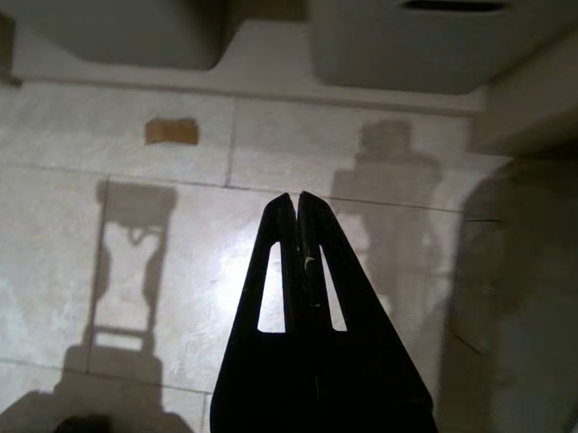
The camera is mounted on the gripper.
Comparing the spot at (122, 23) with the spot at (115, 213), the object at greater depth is the spot at (115, 213).
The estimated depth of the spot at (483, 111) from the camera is 587 mm.
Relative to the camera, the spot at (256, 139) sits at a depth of 646 mm.
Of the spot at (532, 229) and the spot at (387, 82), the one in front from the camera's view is the spot at (532, 229).
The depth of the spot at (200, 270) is 649 mm.
